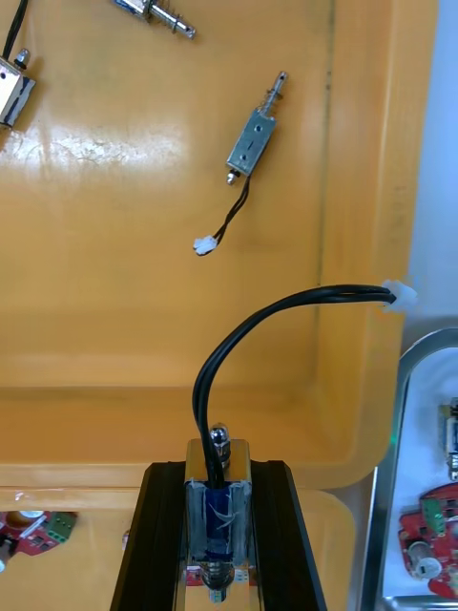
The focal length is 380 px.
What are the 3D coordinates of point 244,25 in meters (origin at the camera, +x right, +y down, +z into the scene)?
(0.012, -0.136, 0.186)

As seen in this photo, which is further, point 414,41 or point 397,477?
point 397,477

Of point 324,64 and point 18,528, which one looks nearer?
point 324,64

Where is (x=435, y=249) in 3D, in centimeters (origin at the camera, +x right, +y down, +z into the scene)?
(12.6, -2.7, 21.7)

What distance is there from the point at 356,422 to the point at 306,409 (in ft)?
0.161

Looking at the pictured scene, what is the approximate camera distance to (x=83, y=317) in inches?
9.11

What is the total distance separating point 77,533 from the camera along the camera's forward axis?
0.915 ft

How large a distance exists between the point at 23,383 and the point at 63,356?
3.5cm

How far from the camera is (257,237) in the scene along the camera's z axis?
0.216 meters

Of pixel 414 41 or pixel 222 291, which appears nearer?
pixel 414 41

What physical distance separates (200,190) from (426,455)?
0.758 ft

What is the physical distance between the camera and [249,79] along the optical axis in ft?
0.632

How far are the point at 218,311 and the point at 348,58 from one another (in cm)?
14.5

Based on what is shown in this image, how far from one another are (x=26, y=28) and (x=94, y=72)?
39 millimetres

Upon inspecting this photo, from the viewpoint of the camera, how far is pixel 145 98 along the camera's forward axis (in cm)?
19.7

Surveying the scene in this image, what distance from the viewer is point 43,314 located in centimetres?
23.1

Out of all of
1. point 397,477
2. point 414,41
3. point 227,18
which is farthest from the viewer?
point 397,477

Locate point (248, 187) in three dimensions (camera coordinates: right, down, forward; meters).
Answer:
(0.015, -0.058, 0.200)

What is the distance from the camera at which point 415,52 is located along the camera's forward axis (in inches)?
5.14

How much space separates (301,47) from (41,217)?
0.168m

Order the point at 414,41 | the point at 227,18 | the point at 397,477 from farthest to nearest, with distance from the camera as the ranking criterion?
the point at 397,477 > the point at 227,18 > the point at 414,41

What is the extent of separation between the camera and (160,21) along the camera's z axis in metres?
0.184

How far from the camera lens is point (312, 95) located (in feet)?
0.637
